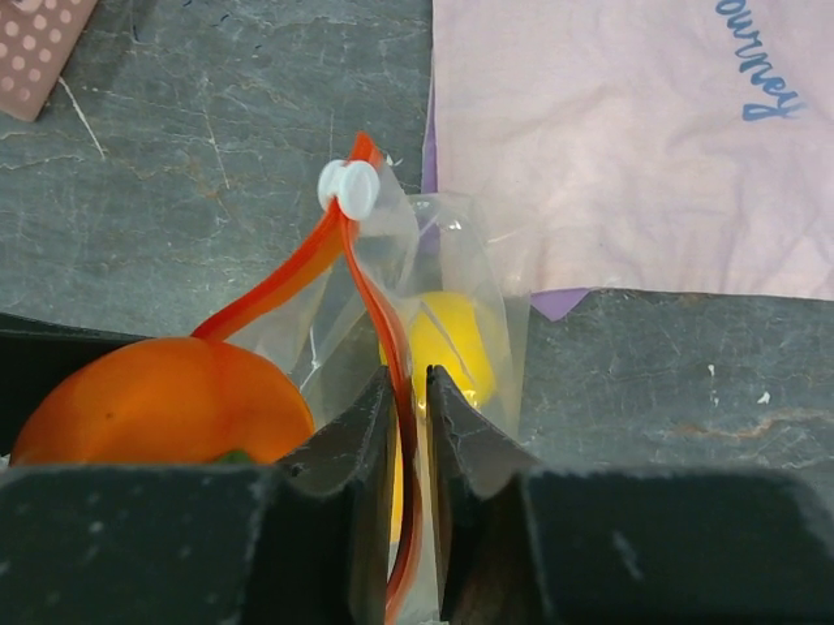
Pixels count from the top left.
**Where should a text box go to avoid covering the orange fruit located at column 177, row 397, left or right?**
Right.

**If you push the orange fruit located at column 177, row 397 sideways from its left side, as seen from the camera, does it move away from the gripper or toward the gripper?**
Toward the gripper.

